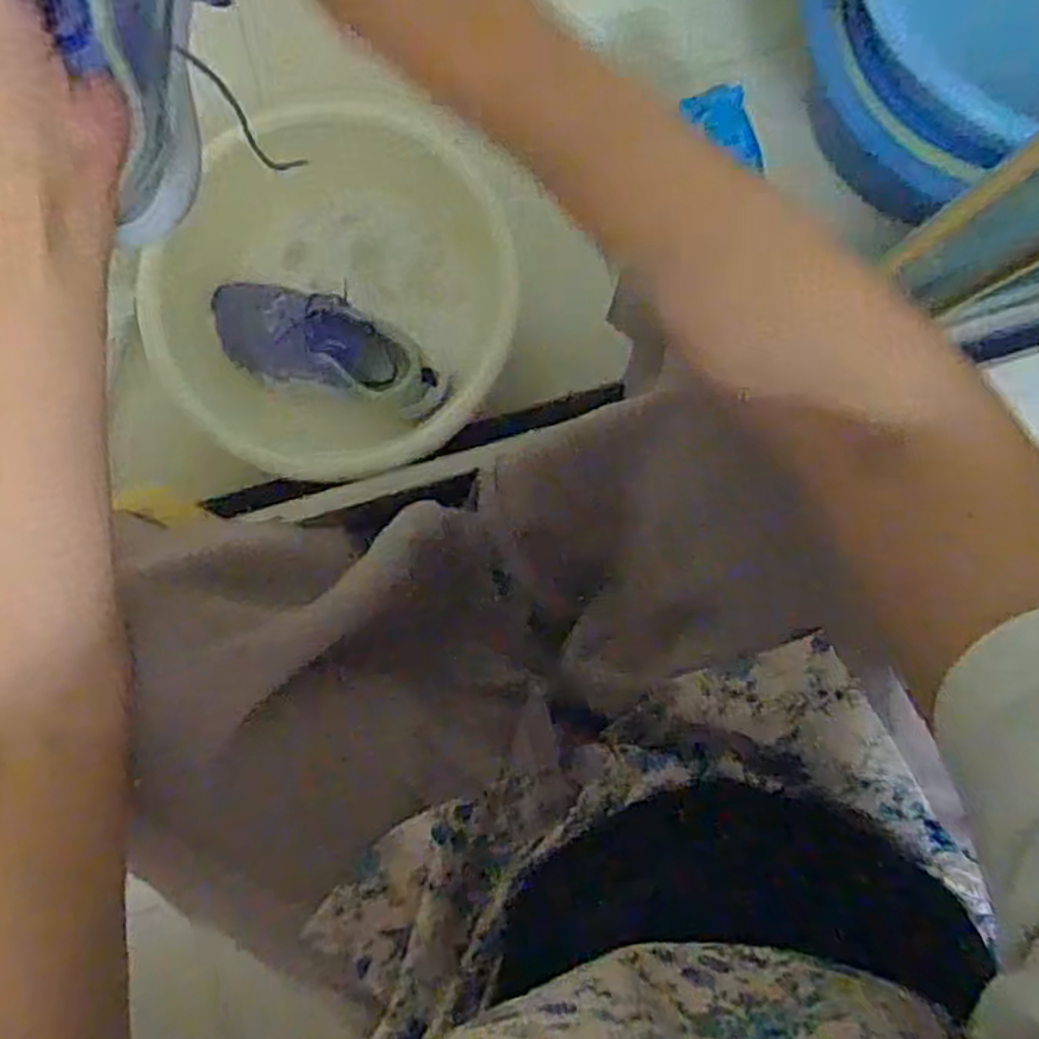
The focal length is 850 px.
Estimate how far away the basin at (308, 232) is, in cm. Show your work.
Edges: (136, 293), (519, 293)
True span ≈ 37.6 cm
Span in pixels = 519 - 136 = 383 px
Depth = focal length × true span / span in pixels = 850 × 37.6 / 383 = 83.4 cm
